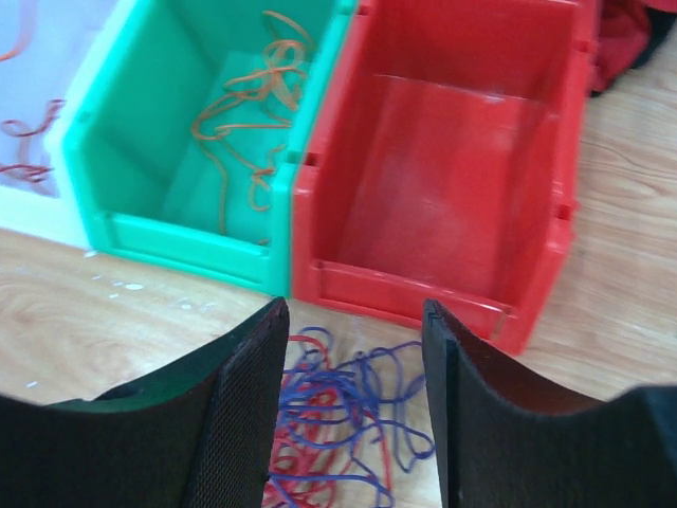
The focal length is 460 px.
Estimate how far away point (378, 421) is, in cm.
24.2
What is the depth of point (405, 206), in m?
0.280
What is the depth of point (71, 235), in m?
0.256
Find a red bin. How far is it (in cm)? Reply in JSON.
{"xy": [433, 205], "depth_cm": 27.9}
